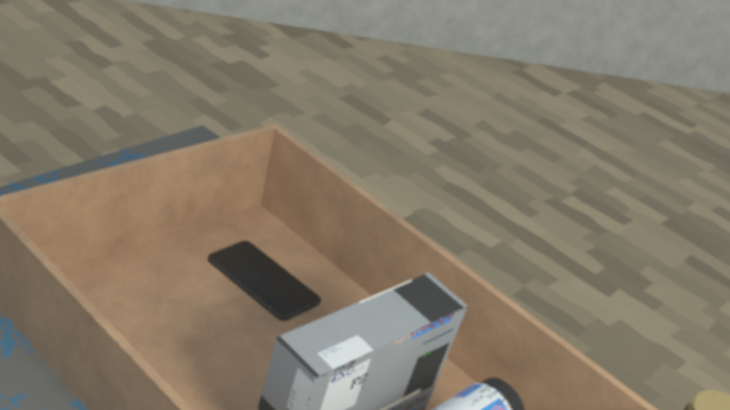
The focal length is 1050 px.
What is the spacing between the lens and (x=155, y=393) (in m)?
0.917

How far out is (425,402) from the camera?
1.111 m

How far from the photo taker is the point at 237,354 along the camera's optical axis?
44.84 inches

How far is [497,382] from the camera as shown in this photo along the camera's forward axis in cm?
99.6

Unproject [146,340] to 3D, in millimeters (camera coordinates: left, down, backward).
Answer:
(238, 148, -1127)

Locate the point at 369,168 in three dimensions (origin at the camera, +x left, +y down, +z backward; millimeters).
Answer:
(-13, -101, -2919)

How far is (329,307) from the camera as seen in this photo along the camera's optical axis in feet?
4.081

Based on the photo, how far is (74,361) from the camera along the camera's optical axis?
102.2cm

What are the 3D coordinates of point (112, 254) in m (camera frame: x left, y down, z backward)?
(0.301, 0.059, -1.240)

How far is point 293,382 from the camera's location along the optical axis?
0.930 metres

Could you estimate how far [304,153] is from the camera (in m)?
1.304

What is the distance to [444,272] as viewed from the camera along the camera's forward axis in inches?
46.41

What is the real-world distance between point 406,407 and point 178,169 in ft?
1.322
